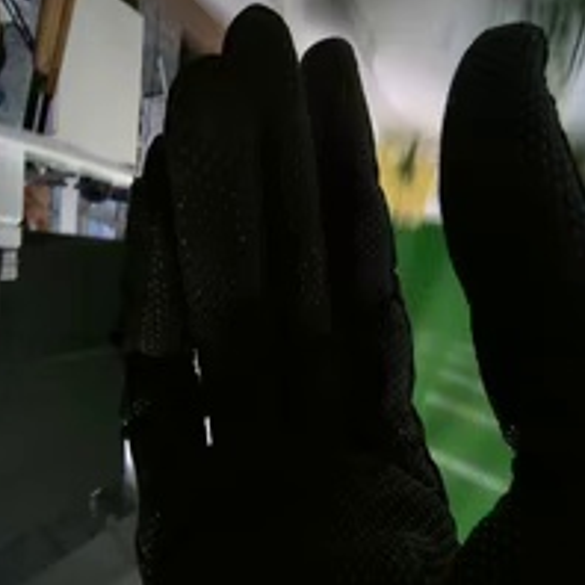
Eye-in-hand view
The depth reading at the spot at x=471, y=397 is 1.27 metres.
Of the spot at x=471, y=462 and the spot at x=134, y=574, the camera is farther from the spot at x=134, y=574.
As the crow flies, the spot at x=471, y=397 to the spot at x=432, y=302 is 0.24 metres.
